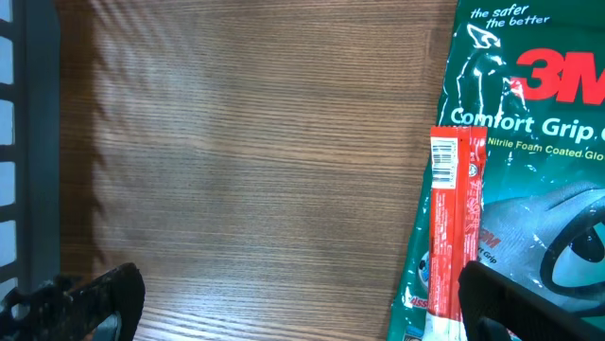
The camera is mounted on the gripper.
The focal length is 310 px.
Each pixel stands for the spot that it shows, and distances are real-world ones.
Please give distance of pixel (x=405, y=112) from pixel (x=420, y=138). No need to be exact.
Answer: approximately 21mm
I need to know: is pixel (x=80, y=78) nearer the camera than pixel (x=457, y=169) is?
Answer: no
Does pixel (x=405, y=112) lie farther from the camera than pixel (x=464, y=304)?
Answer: yes
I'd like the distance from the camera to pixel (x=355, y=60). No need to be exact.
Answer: approximately 212mm
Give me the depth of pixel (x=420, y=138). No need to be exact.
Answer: approximately 211mm
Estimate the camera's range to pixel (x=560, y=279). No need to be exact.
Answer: approximately 178mm
